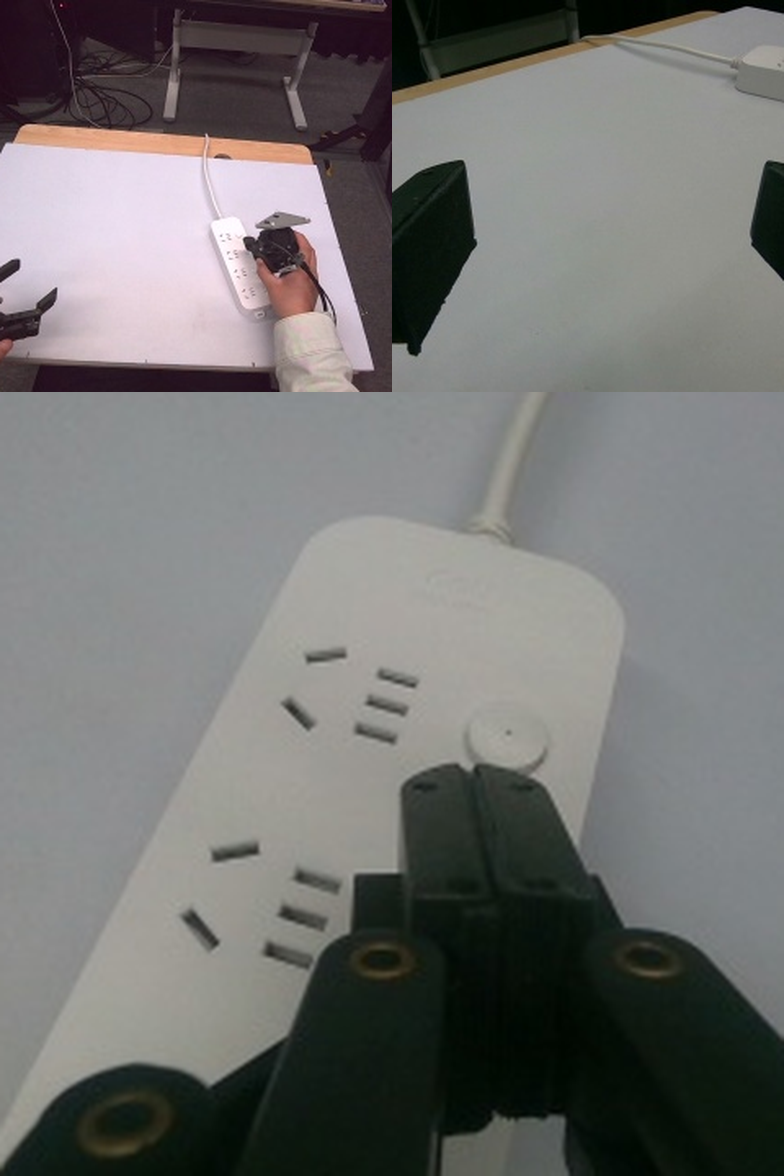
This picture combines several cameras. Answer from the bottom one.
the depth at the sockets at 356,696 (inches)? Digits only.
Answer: 6
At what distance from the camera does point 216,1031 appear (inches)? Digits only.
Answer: 4
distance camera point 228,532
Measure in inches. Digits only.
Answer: 8
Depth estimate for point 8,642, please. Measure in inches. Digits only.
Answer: 7
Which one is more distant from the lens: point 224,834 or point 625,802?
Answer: point 625,802
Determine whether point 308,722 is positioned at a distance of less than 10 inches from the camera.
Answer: yes
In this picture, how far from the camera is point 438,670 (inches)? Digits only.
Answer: 6
